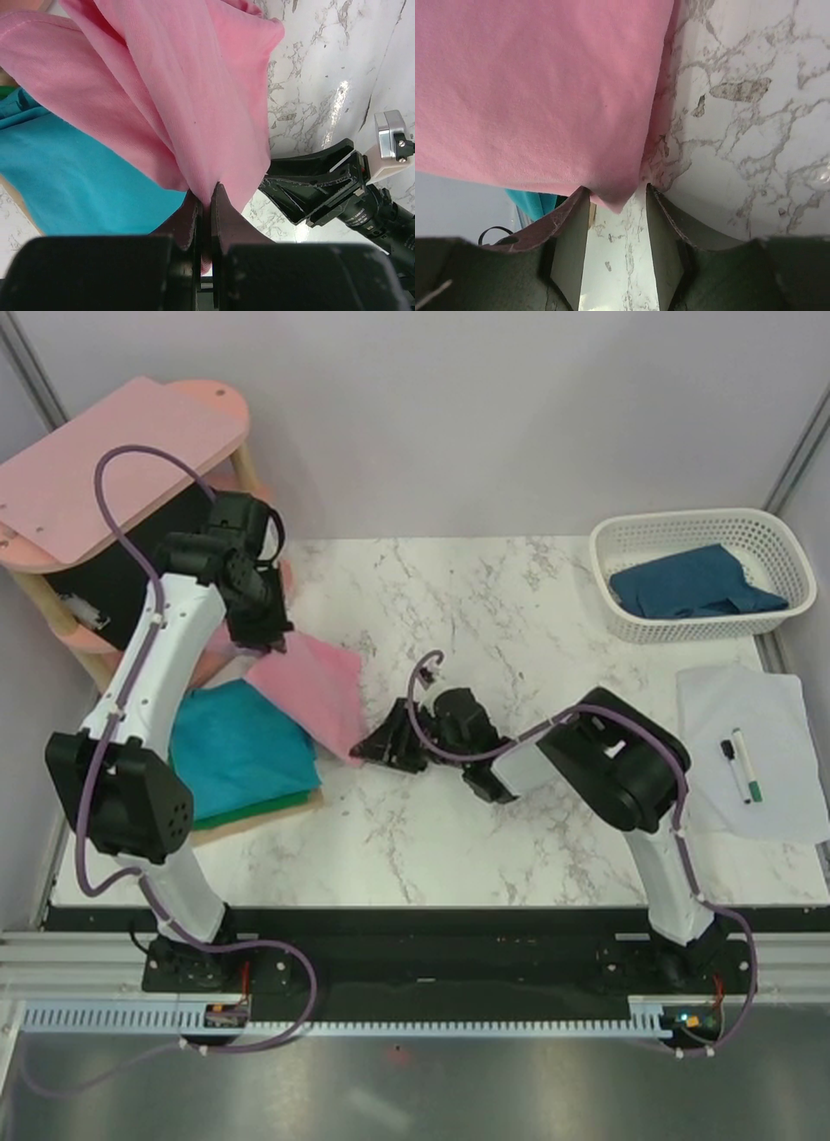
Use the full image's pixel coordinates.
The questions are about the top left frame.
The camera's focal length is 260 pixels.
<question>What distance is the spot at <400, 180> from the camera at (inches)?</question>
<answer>approximately 16.2 inches</answer>
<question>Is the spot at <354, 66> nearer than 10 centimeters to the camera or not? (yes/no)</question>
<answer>no</answer>
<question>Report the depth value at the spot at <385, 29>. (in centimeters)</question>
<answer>approximately 31.2 centimeters</answer>
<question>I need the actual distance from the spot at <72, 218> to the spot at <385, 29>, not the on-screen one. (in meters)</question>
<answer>approximately 0.431 meters</answer>
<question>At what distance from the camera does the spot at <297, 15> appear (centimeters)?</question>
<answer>approximately 29.4 centimeters</answer>
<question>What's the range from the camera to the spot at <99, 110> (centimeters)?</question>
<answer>approximately 15.3 centimeters</answer>
